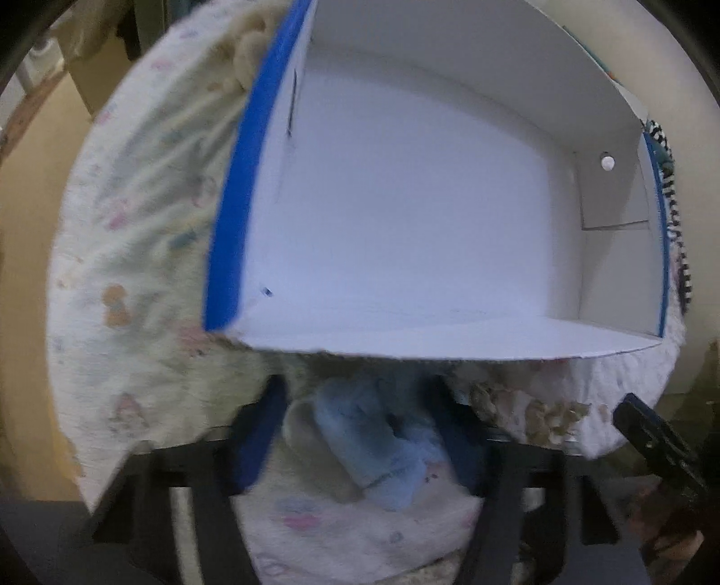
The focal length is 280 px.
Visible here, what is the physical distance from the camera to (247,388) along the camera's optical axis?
0.471 feet

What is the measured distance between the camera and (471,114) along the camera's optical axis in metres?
0.191

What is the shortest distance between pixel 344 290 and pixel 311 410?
0.079 m

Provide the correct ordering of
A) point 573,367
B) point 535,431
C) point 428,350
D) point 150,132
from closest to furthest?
1. point 428,350
2. point 150,132
3. point 535,431
4. point 573,367

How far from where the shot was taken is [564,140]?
0.710 feet

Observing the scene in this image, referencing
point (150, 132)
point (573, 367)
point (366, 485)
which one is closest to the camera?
point (366, 485)

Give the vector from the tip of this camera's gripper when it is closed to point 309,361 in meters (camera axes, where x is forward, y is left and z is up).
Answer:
(0.027, 0.027, 0.003)

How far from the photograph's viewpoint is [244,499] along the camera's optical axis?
0.127 meters

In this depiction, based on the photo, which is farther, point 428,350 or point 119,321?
point 119,321

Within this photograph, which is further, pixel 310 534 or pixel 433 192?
pixel 433 192

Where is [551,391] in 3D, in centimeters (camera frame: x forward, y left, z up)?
(21.0, -18.8, -8.2)

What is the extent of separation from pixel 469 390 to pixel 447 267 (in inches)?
3.61

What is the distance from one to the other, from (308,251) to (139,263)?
0.371 feet

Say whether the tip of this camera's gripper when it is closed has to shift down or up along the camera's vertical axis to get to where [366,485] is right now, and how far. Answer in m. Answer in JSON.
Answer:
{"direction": "down", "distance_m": 0.050}

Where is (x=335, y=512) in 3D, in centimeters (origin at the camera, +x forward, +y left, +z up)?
(13.8, 1.4, -12.9)

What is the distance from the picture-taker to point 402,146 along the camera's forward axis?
178mm

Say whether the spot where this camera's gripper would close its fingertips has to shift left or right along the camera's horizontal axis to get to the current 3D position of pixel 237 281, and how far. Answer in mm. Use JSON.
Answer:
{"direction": "left", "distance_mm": 26}

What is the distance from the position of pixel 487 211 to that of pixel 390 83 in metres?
0.134

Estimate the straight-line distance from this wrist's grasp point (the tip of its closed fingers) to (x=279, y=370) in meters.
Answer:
0.048

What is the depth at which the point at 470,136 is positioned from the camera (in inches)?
7.55

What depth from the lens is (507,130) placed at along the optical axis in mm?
203

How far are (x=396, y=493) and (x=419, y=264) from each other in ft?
0.468

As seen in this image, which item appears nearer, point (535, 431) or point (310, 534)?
point (310, 534)

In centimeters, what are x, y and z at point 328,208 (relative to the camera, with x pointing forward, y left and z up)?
(17.0, 1.8, 6.3)

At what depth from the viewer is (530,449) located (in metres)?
0.067

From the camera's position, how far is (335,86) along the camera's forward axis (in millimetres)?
162

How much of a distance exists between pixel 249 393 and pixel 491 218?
21.8 cm
